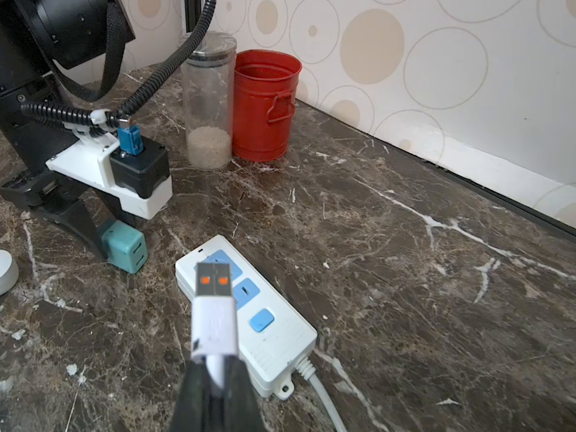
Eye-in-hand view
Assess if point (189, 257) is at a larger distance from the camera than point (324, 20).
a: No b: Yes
a
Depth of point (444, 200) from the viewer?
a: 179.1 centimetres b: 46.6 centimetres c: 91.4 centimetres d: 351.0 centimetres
b
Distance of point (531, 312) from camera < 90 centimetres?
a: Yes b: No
a
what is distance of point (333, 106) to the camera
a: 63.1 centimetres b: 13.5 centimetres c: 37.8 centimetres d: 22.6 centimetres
a
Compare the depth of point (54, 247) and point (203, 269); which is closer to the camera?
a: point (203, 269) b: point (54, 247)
a
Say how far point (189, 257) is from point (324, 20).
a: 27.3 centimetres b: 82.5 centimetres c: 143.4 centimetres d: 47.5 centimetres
d
